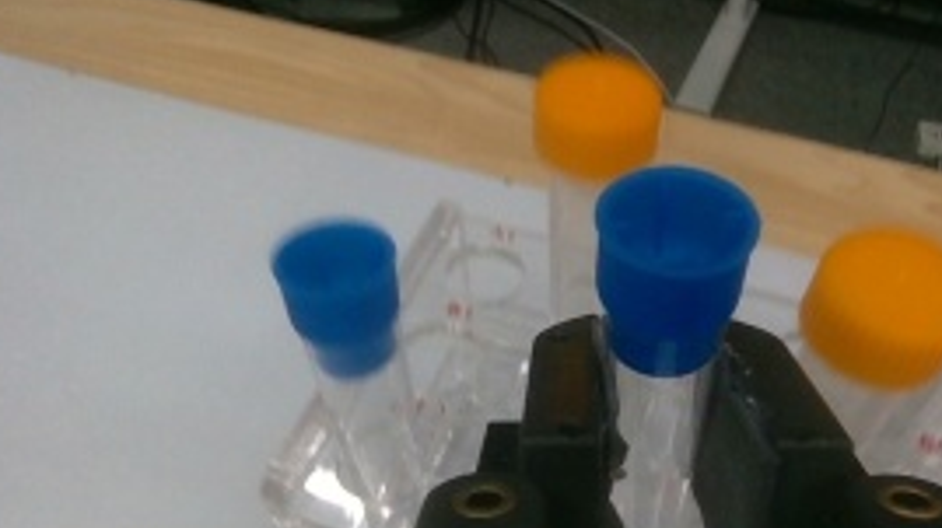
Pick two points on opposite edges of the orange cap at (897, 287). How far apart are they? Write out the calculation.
Actual size: about 2.2 cm
Edge pixels: (854, 374), (923, 237)
Size in pixels = sqrt((923 - 854)^2 + (374 - 237)^2) = 153 px
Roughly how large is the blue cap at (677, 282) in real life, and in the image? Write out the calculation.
Actual size: about 1.9 cm
Edge pixels: (677, 169), (677, 372)
Size in pixels = 372 - 169 = 203 px
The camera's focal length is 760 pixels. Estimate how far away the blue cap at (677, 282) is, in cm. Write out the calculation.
Depth = focal length * actual size / size in pixels = 760 * 1.9 / 203 = 7.1 cm
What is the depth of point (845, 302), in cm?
10.0
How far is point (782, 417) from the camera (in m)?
0.08
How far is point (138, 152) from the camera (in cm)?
29.3
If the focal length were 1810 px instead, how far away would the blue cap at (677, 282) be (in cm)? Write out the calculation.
Depth = focal length * actual size / size in pixels = 1810 * 1.9 / 203 = 16.9 cm
